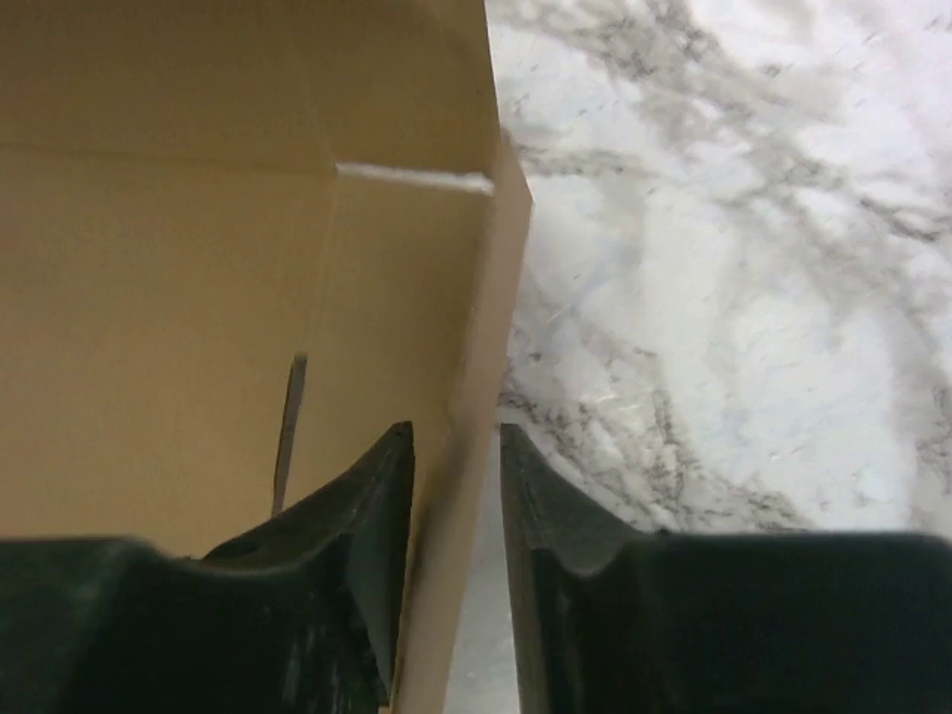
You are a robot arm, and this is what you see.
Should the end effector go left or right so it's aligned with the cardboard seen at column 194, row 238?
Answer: Looks like left.
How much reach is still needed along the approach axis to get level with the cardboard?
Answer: It's 11.2 centimetres.
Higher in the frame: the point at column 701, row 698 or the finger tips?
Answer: In the frame, the finger tips appear higher than the point at column 701, row 698.
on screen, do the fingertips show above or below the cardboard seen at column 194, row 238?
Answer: The fingertips appear below the cardboard seen at column 194, row 238 in the photo.
